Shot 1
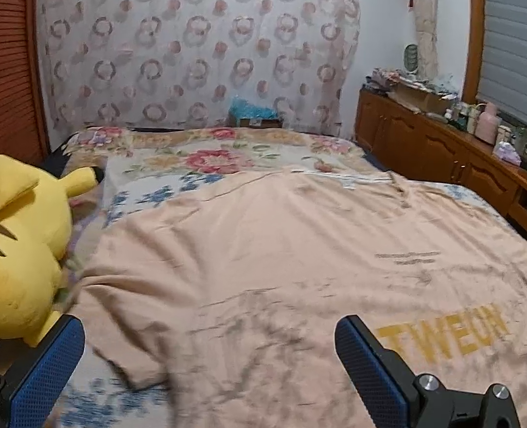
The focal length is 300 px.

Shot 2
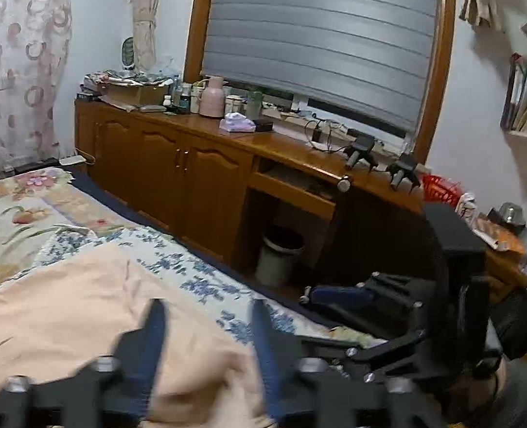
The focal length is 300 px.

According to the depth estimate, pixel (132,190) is 1745 millimetres from the camera.
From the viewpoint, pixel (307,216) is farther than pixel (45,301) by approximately 1206 millimetres.
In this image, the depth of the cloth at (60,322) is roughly 264 millimetres.
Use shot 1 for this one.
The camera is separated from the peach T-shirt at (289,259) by 275 millimetres.
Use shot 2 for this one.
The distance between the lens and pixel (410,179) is 1204 millimetres.
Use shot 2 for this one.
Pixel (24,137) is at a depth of 1469 millimetres.
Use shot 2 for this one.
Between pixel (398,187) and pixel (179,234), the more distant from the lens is pixel (179,234).
